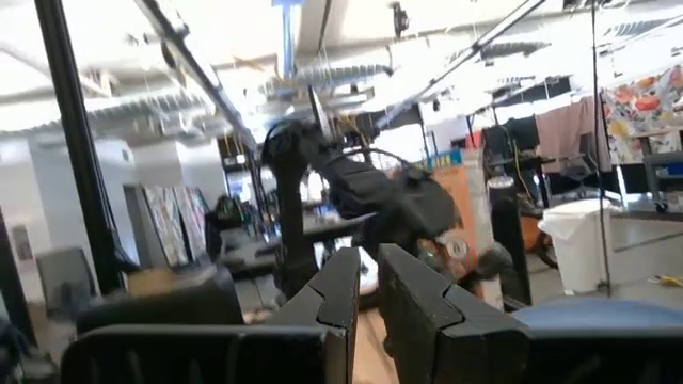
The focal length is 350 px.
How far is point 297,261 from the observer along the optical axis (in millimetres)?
725

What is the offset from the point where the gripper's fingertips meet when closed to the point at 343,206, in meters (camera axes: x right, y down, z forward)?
(-0.004, -0.004, 0.306)

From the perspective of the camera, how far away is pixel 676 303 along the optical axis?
2.147 meters

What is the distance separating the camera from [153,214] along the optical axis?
555.6 centimetres

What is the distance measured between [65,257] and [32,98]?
1803 millimetres

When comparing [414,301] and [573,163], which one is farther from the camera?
[573,163]

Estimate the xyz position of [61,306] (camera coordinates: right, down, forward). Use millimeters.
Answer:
(-2782, 1130, 3446)

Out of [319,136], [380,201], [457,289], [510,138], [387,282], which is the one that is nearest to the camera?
[457,289]

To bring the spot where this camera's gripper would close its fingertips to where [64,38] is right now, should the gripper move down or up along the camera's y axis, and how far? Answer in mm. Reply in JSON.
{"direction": "up", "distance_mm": 324}

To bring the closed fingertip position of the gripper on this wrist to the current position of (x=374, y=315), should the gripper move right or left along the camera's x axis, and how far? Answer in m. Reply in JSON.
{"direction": "right", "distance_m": 0.067}

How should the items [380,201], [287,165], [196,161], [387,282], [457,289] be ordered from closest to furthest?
1. [457,289]
2. [387,282]
3. [380,201]
4. [287,165]
5. [196,161]

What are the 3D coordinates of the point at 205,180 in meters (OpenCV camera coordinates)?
(-2.029, -0.211, 5.297)

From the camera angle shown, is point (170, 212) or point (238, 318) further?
point (170, 212)

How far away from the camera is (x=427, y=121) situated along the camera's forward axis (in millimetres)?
5516

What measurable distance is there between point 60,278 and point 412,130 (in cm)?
489.4

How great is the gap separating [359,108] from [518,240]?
4.244 metres

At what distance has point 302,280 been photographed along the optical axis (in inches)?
28.96

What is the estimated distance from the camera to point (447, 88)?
18.107 feet

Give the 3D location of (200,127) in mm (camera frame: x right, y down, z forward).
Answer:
(-2125, -1037, 5326)

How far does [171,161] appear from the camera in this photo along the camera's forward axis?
529.9cm

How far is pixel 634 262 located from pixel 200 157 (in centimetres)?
535.1

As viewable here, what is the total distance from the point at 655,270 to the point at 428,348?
3634 mm

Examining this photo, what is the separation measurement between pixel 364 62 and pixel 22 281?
4805mm

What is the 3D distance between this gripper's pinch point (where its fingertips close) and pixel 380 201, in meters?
0.269

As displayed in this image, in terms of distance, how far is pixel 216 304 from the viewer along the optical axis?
567mm

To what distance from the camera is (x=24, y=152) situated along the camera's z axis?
3876mm

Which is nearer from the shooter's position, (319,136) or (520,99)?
(319,136)
